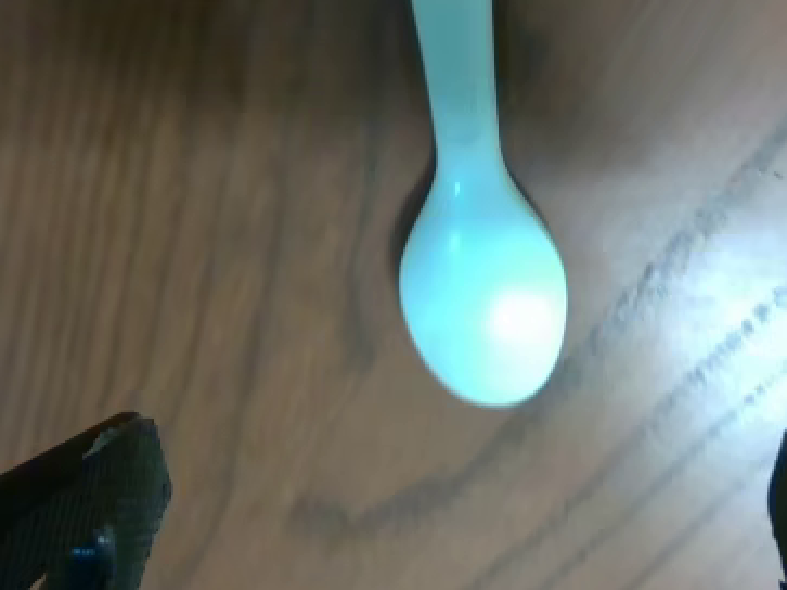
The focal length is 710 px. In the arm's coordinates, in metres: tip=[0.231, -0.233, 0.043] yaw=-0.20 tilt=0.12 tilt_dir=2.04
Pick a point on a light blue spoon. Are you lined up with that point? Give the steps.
Light blue spoon: pixel (480, 261)
Where the gripper would land: (477, 317)
Error right in the picture ≈ 0.001 m
Error up in the picture ≈ 0.012 m
Picture right, in the arm's axes = (cos(yaw), sin(yaw)) = (cos(-0.20), sin(-0.20)) = (0.980, -0.199)
Picture up, in the arm's axes = (-sin(yaw), cos(yaw)) = (0.199, 0.980)
Move = error right × picture right + error up × picture up = 0.001 × (0.980, -0.199) + 0.012 × (0.199, 0.980) = (0.003, 0.012) m
New position = tip + move = (0.231, -0.233) + (0.003, 0.012) = (0.234, -0.221) m
Distance to move = √(0.003² + 0.012²) = 0.012 m
Lined up (within 0.02 m)? 0.012 < 0.02, so yes
